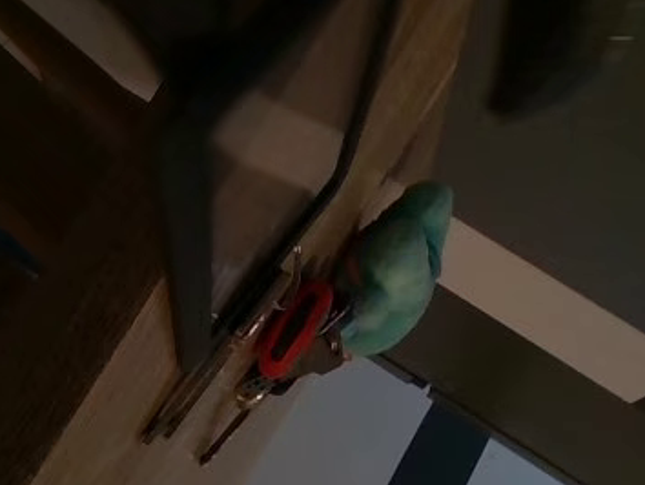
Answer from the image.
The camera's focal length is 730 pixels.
Estimate how far from the lens the point at <73, 330> is. (Unit: cm)
Answer: 12.4 cm
What's the z-distance of the point at <139, 398> from the camera? (Unit: cm)
Answer: 15.3 cm
Which lies at the greater depth: the point at <28, 361> or the point at <137, 414>?
Answer: The point at <137, 414>
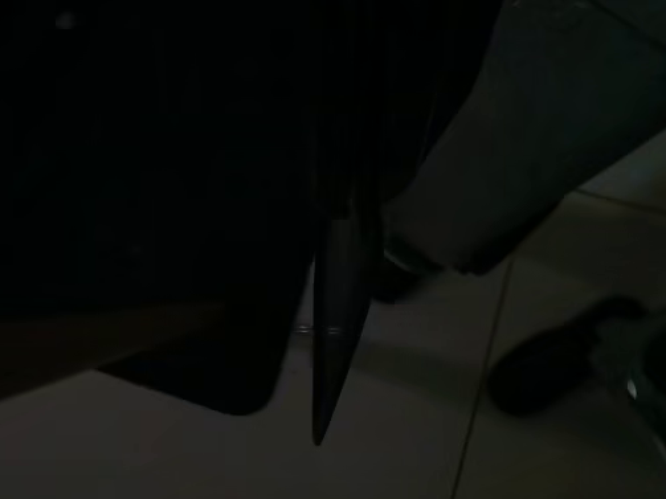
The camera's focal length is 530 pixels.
Estimate how far from the lens the point at <434, 494> is. (Unit: cm)
Answer: 55.1 cm
What's the z-distance of the point at <462, 433> from the camera? (Unit: cm)
Answer: 55.6 cm
Which lies at the greater depth: the point at <499, 355> or the point at <600, 358>?
Answer: The point at <499, 355>
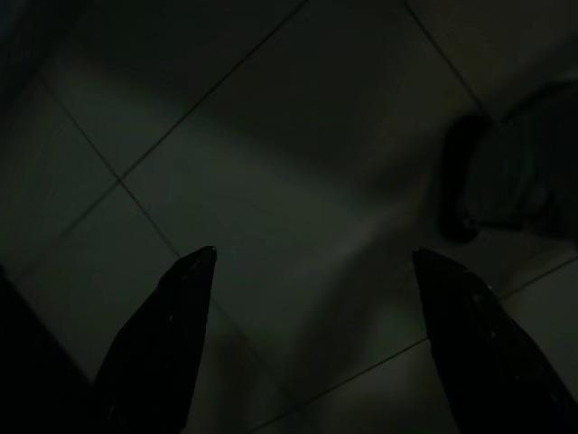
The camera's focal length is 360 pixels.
Estimate how far from the lens the point at <524, 291> is. (Unit: cm)
Answer: 49.2 cm
What's the z-distance of the point at <365, 382> from the camera? (Unit: cm)
Answer: 56.9 cm
Which lies at the greater depth: the point at <324, 259> or the point at <189, 268>?
Answer: The point at <324, 259>
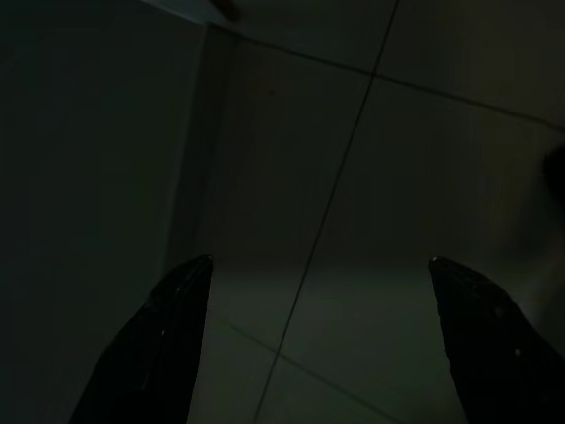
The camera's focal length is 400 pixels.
Estimate how far from the lens the point at <247, 331> is. (Unit: cm)
Answer: 77.6 cm
What's the z-distance of the point at <345, 112> from the camera? (Unit: cm)
Answer: 63.7 cm
Which lies at the greater depth: the point at <256, 391> or the point at <542, 160>?
Answer: The point at <256, 391>
